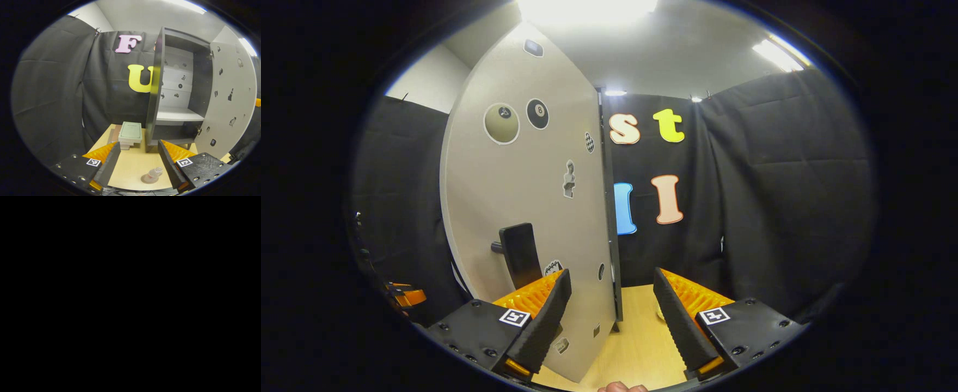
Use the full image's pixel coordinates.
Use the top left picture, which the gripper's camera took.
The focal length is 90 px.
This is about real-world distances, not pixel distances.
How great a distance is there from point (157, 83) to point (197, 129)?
497 millimetres

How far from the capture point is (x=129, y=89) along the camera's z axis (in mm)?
916

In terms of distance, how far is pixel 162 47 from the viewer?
36.8 centimetres

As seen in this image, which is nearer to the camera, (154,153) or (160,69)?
(160,69)

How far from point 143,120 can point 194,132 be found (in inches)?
23.21

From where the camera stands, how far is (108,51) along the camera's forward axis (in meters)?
0.873

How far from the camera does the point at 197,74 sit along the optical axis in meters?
0.565

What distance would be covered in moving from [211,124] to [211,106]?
0.134 m

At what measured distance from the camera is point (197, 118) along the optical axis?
0.445 meters

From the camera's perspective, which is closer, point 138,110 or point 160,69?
point 160,69

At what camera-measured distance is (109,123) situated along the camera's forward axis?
99.1 centimetres

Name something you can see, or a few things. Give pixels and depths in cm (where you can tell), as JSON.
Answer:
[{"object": "cabinet", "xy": [180, 90], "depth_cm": 68.4}, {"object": "coaster", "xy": [147, 180]}]

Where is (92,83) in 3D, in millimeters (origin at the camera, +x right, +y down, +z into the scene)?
(-444, -181, 916)

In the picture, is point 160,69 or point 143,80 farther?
point 143,80

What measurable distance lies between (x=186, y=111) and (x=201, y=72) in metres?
0.394

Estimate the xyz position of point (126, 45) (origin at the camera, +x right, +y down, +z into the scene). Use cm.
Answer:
(-7.2, -71.1, 86.5)

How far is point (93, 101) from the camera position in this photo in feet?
3.105

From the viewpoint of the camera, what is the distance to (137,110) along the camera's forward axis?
949 mm
